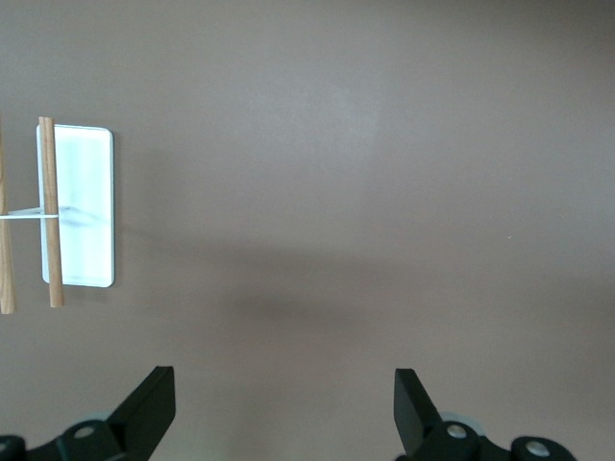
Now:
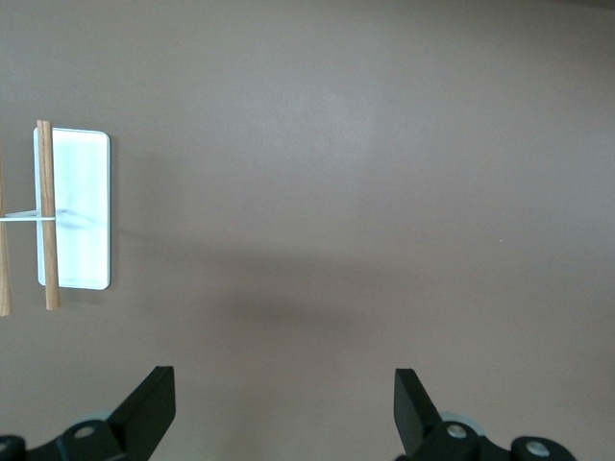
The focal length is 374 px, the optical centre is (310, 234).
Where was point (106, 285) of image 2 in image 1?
[110, 283]
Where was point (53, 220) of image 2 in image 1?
[56, 217]
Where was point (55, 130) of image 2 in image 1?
[57, 126]
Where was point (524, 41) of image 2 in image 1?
[533, 33]
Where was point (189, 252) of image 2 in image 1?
[193, 249]
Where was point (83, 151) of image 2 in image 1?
[85, 147]
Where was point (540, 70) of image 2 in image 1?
[549, 63]
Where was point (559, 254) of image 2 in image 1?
[568, 250]
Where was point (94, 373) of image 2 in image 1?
[99, 370]
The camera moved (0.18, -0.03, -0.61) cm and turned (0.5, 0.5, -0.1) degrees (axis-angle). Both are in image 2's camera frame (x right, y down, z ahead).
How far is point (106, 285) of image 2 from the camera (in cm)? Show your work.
Same point in image 1: (110, 283)
Lens distortion: small
Without the rotation = (110, 283) rotated by (-0.5, -0.5, 0.1) degrees = (105, 286)
Parallax in x = 105 - 106 = -1 px, too small to triangulate
Depth by eye: about 57.0 cm
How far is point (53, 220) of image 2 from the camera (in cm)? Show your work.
Same point in image 1: (56, 217)
Lens distortion: small
Without the rotation = (56, 217) rotated by (-0.5, -0.5, 0.1) degrees = (51, 220)
Parallax in x = 51 - 53 = -2 px, too small to triangulate
Depth by eye: about 46.4 cm
